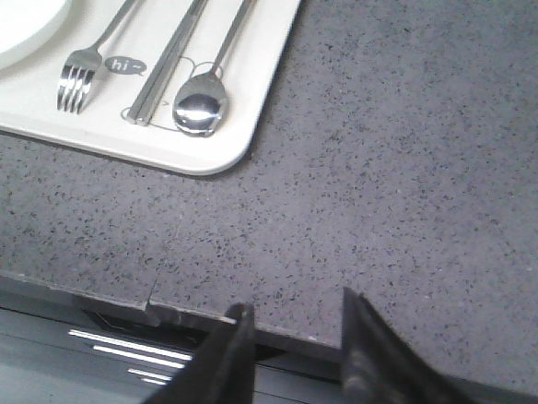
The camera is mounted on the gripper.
**If a tool must reach the spoon @ column 201, row 101 from the side facing the steel fork @ column 80, row 66, is that left or right, from the camera's view?**
Left.

**If this picture were projected onto a screen, which side would the round white plate @ column 29, row 20 be on for the audience in front: left or right?**
Left.

**Would a gripper starting at the left edge of the image have more or less risk of hitting the round white plate @ column 29, row 20 than one at the right edge?**
More.

